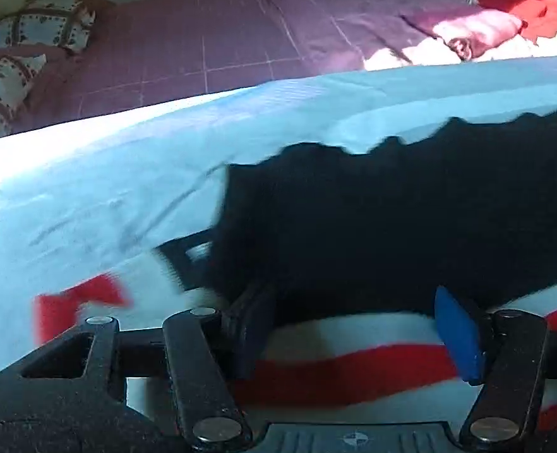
Operator: please estimate depth for the surface at (345,340)
No need to be exact.
Robot: ~0.15 m.
Operator: Estimate depth: the pale sheet at (9,248). No need to be exact.
Robot: ~0.21 m.
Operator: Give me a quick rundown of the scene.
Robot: A black gripper is over a pale blue-white cloth surface with some red stripes, and a dark piece of fabric with a wavy edge lies on it. Behind that is a mauve quilted-looking cover, with pink and red cloth at the top right and a patterned fabric item at the top left. The nearer part of the image is blurry.
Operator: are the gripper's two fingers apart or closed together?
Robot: apart
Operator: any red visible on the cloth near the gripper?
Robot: Yes, there are red stripes on it.
Operator: At what distance from the camera does the surface at (438,404) appear? No need to be exact.
Robot: ~0.13 m.
Operator: How far does the camera sit from the pink cover at (243,40)? No need to be exact.
Robot: ~1.20 m.
